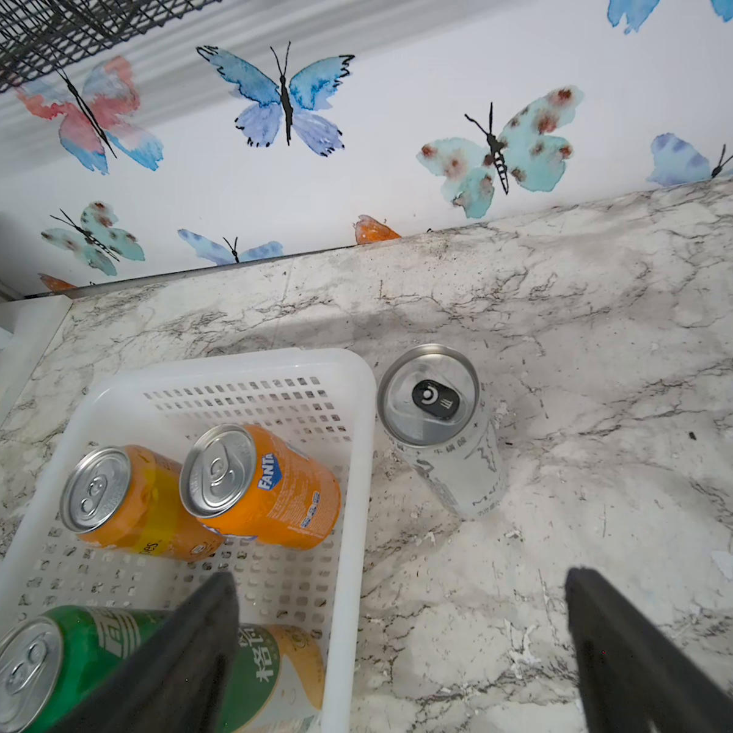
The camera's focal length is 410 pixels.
From the jaws, how far left or right is the bright green can at column 57, row 655? Report lengths in inches. No need to be exact. Answer: left by 7 in
Does the TCP fall short of the basket at column 301, row 393 after 5 in along its heading? Answer: yep
Depth of the silver can at column 432, row 401 from the viewer? Report lengths in inches. No need to be exact. Answer: about 8 in
Robot, how far forward along the gripper's pointing direction is the bright green can at column 57, row 655 from your fingertips? Report lengths in inches. No need to be exact. Answer: about 3 in
In this wrist-cam shot, is the silver can at column 432, row 401 on the left or the right side of the fingers? Answer: right
Relative to my gripper, is the basket at column 301, row 393 on the left or the right? Answer: left
